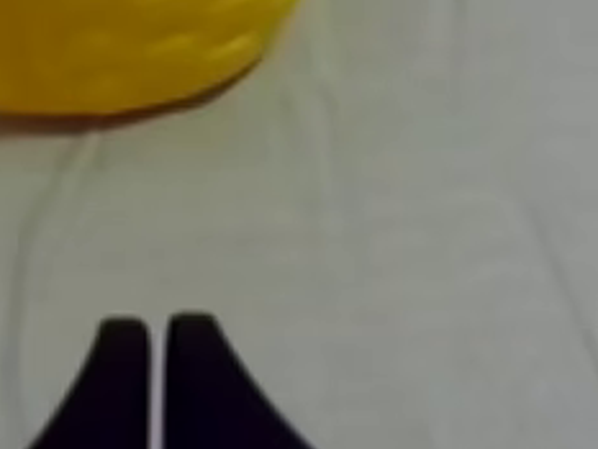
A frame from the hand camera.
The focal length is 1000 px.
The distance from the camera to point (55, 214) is 12.6 in.
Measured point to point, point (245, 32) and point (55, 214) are 3.4 in apart.
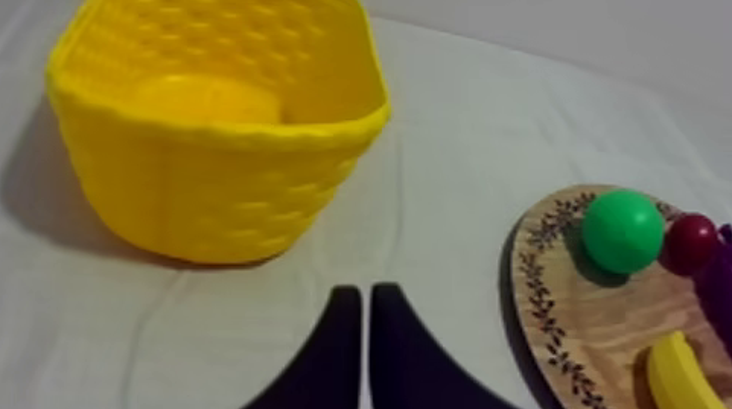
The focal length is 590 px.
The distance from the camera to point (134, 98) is 16.9 in.
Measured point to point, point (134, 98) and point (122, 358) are 8.6 in apart.
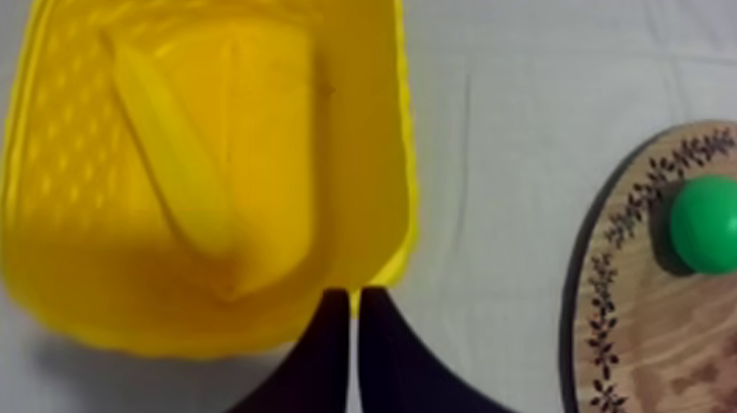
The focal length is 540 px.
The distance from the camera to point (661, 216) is 13.4 in.
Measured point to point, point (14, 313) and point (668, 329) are 17.8 in apart.
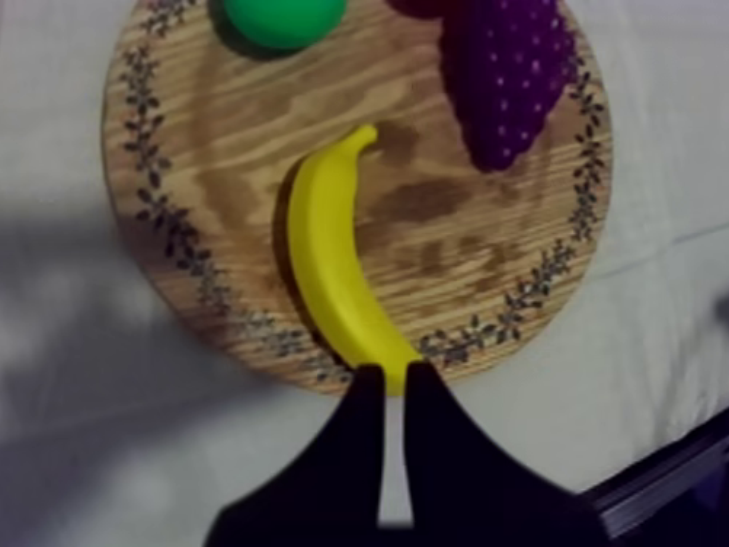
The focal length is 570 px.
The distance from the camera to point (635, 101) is 15.8 in.
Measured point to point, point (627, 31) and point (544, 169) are 6.8 in apart.
